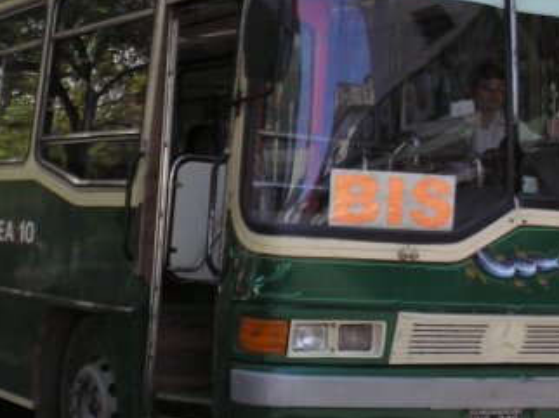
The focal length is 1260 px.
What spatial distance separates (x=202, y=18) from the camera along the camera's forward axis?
669 centimetres

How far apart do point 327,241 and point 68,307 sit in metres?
2.22

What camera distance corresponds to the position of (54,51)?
7.51 metres

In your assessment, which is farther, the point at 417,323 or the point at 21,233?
the point at 21,233

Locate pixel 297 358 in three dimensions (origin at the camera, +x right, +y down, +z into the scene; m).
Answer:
(0.08, 0.63, 5.29)

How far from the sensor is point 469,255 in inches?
221

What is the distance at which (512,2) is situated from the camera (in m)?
5.87

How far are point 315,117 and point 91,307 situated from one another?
1961 millimetres

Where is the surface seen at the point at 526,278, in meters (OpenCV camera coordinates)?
(1.11, 0.31, 5.75)

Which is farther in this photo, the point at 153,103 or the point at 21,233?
the point at 21,233

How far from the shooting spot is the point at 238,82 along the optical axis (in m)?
5.52

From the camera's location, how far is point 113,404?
259 inches

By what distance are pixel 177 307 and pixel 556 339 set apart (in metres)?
1.94

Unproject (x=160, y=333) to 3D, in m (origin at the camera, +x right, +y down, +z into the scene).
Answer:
(-0.61, 0.64, 6.46)

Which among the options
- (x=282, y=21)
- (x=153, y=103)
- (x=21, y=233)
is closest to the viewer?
(x=282, y=21)

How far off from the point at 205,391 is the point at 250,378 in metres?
1.12

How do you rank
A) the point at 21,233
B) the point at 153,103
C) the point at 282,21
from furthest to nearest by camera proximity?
the point at 21,233 → the point at 153,103 → the point at 282,21

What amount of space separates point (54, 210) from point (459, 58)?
2.67 meters

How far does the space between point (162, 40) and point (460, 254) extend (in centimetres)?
192

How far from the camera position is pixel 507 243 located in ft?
18.7

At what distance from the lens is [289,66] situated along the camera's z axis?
5334 mm

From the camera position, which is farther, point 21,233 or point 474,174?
point 21,233

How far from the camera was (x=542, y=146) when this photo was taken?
591cm
